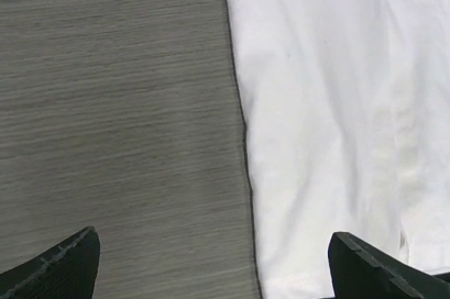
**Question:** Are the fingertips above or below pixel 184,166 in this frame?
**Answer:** below

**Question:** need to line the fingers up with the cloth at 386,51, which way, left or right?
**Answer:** right

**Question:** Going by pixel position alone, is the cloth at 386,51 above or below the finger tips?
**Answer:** above

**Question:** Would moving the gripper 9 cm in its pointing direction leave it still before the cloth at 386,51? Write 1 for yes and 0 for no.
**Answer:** 1

